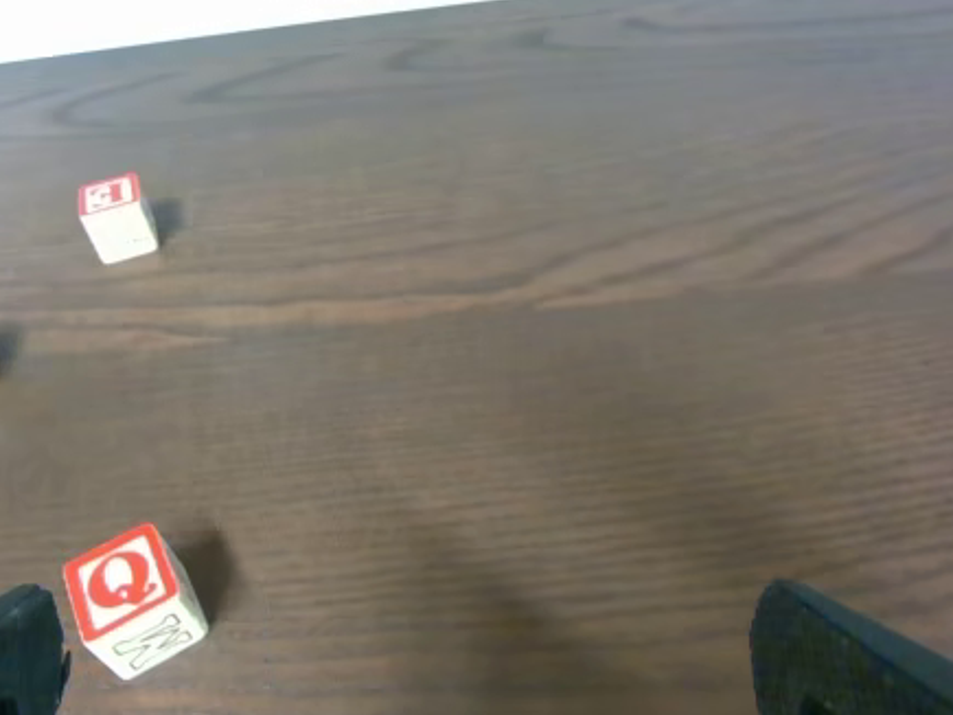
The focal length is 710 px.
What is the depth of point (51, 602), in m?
0.097
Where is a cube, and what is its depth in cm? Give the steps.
Location: (136, 613)
Opposite edges: (101, 544), (162, 661)
Size in pixels = sqrt((162 - 101)^2 + (661 - 544)^2) = 132 px
Real size: about 4.1 cm
Depth = focal length * real size / size in pixels = 710 * 4.1 / 132 = 22.1 cm
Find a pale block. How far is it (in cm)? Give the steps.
Location: (112, 207)
Opposite edges: (106, 180), (128, 256)
Size in pixels = sqrt((128 - 106)^2 + (256 - 180)^2) = 79 px
Real size: about 3.9 cm
Depth = focal length * real size / size in pixels = 710 * 3.9 / 79 = 35.1 cm
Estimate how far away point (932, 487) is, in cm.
23.6
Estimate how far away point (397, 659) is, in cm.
21.9
